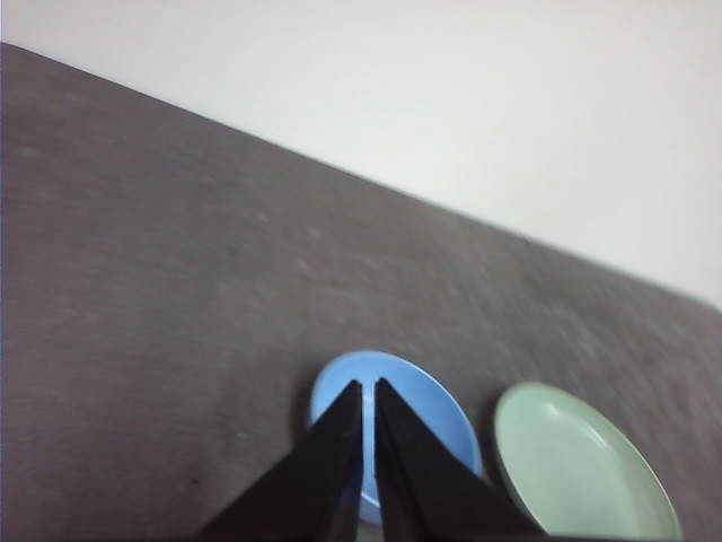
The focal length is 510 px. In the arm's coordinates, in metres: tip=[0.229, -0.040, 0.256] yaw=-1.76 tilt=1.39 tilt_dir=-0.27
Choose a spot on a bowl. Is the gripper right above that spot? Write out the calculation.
Bowl: at (438, 411)
Spot straight below the gripper: below the picture
Offset right in the picture ≈ 0.144 m
Offset up in the picture ≈ 0.208 m
Picture right, in the arm's axes = (cos(yaw), sin(yaw)) = (cos(-1.76), sin(-1.76)) = (-0.188, -0.982)
Picture up, in the arm's axes = (-sin(yaw), cos(yaw)) = (0.982, -0.188)
Move = offset right × picture right + offset up × picture up = 0.144 × (-0.188, -0.982) + 0.208 × (0.982, -0.188) = (0.177, -0.181) m
Target = tip + move = (0.229, -0.040) + (0.177, -0.181) = (0.406, -0.221) m
Length of the move = √(0.177² + (-0.181)²) = 0.253 m
Lined up (within 0.02 m)? 0.253 ≥ 0.02, so no
